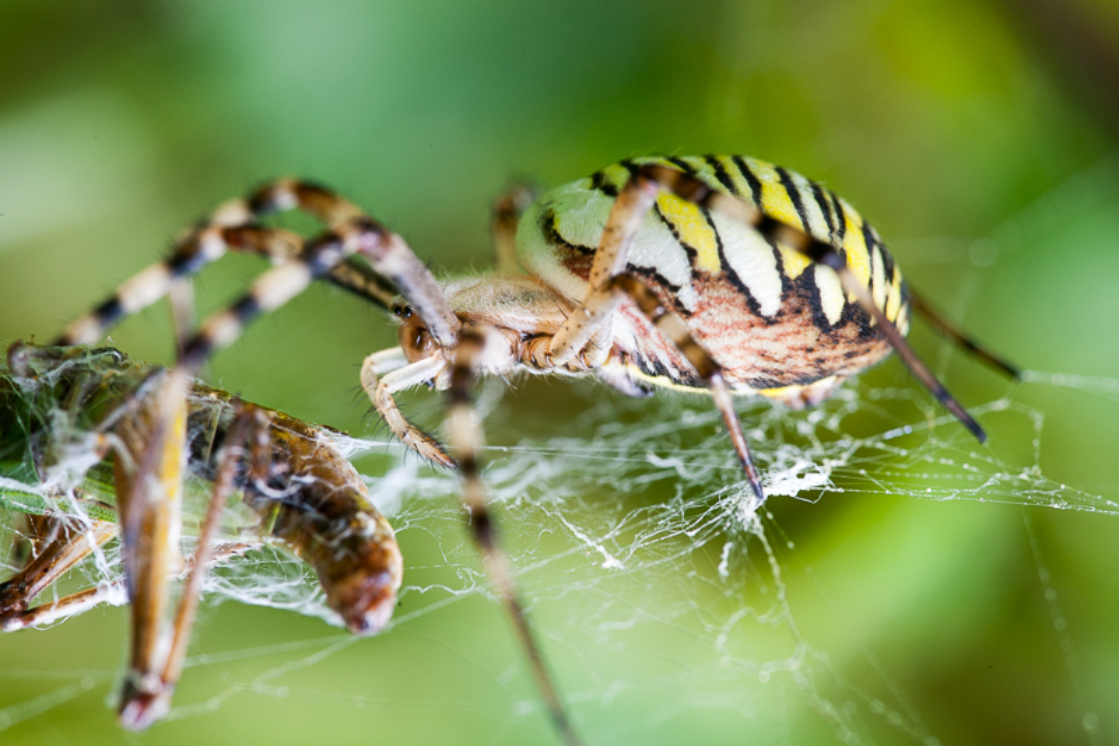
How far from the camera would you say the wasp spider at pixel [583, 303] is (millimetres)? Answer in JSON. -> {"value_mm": 26}
